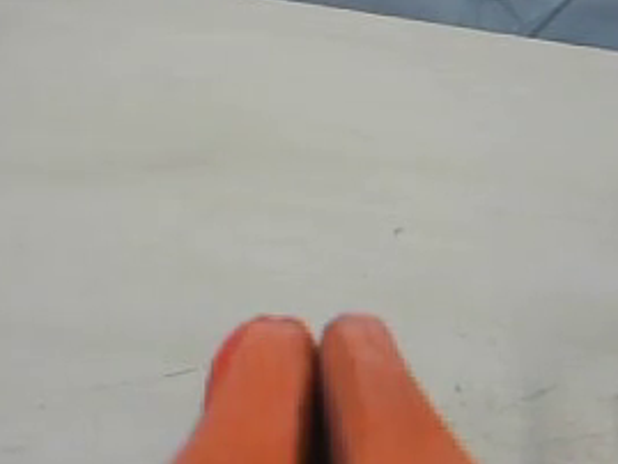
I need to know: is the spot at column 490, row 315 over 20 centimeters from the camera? Yes
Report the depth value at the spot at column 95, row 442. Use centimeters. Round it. 37 centimeters from the camera.
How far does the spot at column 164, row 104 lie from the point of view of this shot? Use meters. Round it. Its depth is about 0.55 meters.
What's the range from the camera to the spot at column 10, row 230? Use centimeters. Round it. 45 centimeters, roughly.
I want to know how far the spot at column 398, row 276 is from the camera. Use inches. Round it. That's 19 inches.
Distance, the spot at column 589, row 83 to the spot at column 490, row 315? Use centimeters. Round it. It's about 25 centimeters.
